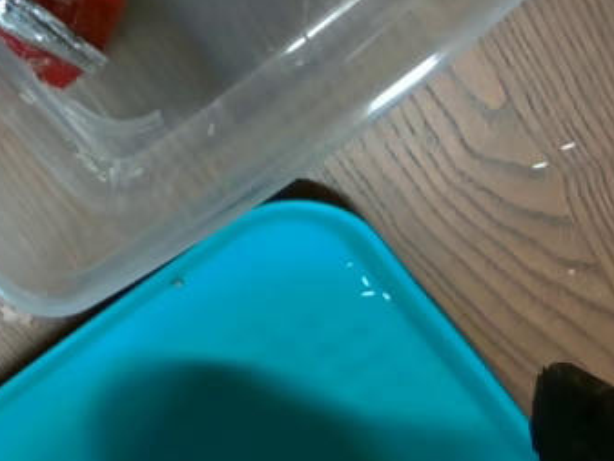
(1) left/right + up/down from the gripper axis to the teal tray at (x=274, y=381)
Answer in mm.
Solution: right: 10, down: 151
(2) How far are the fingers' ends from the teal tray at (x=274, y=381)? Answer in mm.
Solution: 214
